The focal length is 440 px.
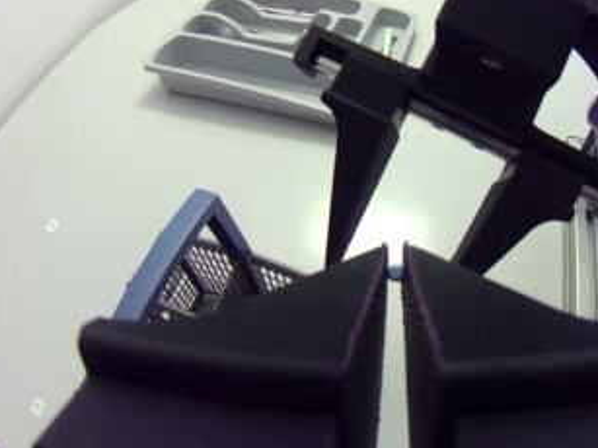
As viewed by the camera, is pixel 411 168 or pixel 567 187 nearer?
pixel 567 187

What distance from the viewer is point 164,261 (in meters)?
0.233

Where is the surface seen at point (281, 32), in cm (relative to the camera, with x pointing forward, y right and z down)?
(69.7, -3.9, -31.9)

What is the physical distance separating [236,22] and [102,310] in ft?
1.733

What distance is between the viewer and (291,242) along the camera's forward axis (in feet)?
1.585

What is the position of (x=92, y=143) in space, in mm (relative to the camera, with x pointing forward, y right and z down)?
(598, -310, -104)

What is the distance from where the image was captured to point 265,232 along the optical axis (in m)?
0.493

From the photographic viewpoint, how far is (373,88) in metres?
0.169

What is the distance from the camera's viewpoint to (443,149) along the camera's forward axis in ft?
1.748

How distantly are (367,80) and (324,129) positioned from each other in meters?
0.407

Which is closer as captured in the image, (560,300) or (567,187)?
(567,187)

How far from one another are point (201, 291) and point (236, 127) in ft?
0.832

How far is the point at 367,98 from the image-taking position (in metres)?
0.170

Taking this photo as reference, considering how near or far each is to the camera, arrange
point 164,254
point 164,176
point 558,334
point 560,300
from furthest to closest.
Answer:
point 164,176 > point 560,300 > point 164,254 > point 558,334

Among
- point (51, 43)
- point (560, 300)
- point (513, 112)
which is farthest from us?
point (51, 43)

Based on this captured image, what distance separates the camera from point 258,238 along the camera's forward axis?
491 millimetres

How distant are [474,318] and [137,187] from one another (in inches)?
21.44

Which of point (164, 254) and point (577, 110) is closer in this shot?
point (164, 254)

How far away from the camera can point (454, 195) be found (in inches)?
19.42

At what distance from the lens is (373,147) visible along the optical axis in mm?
173

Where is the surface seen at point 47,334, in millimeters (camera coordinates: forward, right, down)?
(445, -295, 137)

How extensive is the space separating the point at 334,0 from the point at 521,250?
0.520 meters

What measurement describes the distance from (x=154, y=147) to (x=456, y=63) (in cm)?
50.3
